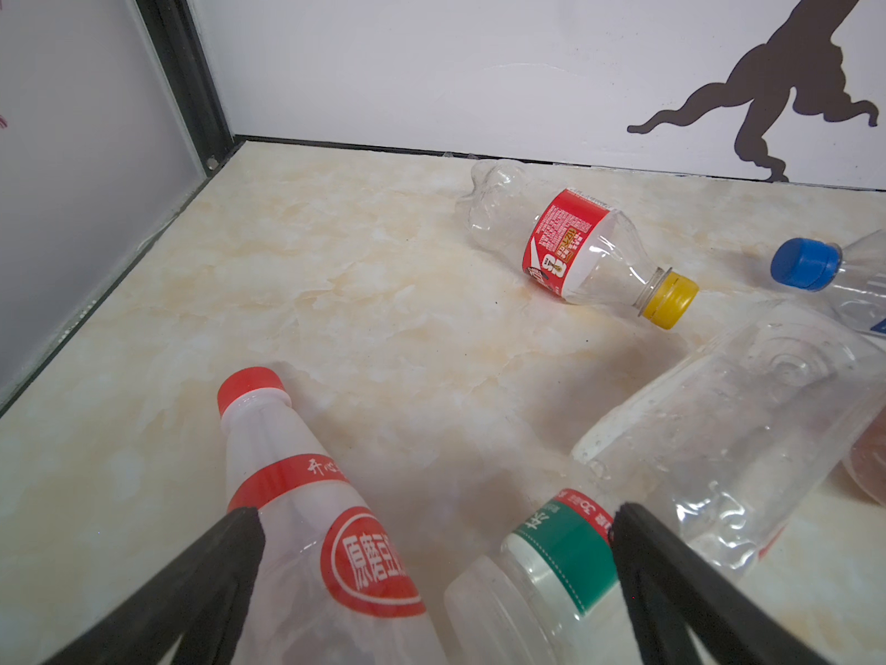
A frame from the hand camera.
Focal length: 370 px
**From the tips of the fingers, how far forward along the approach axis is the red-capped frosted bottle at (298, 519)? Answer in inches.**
Approx. 0.6 in.

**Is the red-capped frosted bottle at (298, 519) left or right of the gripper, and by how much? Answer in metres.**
Left 0.043 m.

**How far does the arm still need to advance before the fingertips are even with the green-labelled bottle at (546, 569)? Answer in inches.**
Approx. 0.2 in.

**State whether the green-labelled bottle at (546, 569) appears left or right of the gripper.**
Right.

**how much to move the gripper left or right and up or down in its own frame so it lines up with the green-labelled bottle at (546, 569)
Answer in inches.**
Right 1.4 in; down 1.0 in.

